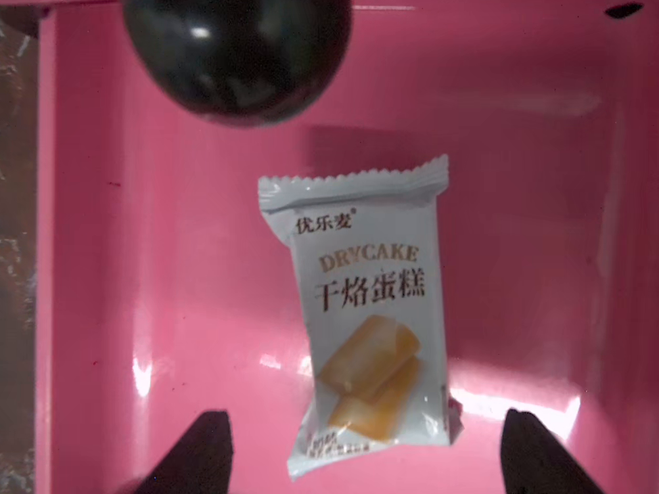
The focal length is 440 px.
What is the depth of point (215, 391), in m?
0.161
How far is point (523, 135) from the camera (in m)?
0.135
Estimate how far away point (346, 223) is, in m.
0.119
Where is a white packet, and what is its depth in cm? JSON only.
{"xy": [355, 224], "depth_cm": 11.9}
